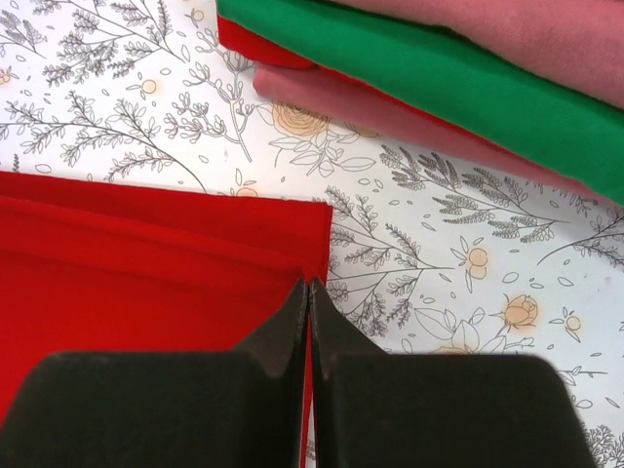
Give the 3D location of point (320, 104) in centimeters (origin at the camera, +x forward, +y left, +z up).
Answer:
(21.5, -0.4, 7.5)

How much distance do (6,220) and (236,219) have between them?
13.8 cm

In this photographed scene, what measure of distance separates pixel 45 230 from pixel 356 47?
7.97 inches

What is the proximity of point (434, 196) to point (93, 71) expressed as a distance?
0.224m

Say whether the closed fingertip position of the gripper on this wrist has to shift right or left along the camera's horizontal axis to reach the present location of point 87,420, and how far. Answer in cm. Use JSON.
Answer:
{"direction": "left", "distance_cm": 1.7}

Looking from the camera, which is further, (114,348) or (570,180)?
(114,348)

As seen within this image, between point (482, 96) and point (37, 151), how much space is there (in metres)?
0.252

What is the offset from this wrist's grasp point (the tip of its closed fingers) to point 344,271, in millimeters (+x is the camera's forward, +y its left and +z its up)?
(71, -20, 0)

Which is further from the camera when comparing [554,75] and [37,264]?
[37,264]

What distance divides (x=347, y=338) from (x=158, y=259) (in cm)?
16.1

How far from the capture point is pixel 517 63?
0.462ft

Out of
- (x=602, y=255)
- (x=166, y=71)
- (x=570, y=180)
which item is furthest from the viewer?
(x=166, y=71)

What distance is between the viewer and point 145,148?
23.2 centimetres

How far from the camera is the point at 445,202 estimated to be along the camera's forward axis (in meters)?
0.222

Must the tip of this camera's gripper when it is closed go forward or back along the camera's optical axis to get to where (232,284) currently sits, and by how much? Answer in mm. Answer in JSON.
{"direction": "forward", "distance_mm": 65}

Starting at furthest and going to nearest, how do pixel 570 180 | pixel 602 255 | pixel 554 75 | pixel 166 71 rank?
pixel 166 71 → pixel 602 255 → pixel 570 180 → pixel 554 75

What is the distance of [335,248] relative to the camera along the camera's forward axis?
22.2 centimetres

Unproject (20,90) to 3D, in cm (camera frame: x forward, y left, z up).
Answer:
(23.8, 18.3, 9.3)

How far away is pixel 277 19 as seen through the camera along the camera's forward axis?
17.2 centimetres

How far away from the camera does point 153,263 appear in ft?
0.715

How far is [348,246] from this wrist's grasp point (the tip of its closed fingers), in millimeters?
78

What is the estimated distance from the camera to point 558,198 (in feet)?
0.723

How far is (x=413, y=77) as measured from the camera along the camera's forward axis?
0.524 feet

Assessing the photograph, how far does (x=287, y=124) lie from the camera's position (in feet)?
0.756

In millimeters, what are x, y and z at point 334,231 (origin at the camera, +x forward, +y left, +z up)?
(223, -13, 4)

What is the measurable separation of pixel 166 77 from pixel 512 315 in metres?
0.250
